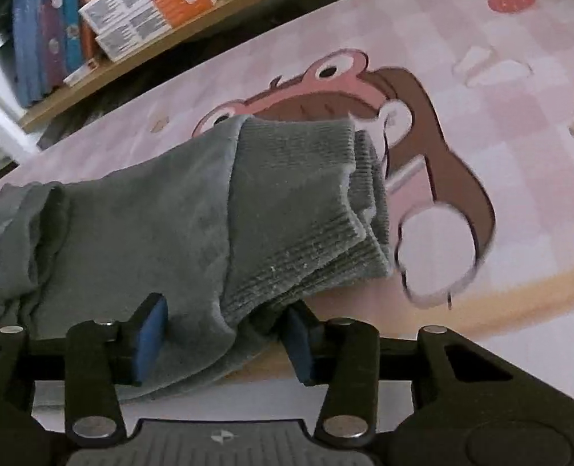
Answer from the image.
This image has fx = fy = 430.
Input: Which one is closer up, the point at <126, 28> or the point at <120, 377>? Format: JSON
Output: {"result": "point at <120, 377>"}
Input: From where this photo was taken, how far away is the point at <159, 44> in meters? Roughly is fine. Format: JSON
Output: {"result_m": 0.41}
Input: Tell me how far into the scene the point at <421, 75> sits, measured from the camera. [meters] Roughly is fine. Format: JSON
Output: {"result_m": 0.23}
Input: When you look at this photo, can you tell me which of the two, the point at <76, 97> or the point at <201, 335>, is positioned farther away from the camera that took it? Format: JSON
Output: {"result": "point at <76, 97>"}
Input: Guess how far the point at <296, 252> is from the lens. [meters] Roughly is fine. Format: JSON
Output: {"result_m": 0.13}
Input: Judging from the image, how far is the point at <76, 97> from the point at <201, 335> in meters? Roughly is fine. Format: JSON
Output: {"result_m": 0.45}
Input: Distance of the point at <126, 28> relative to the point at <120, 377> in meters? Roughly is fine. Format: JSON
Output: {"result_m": 0.43}
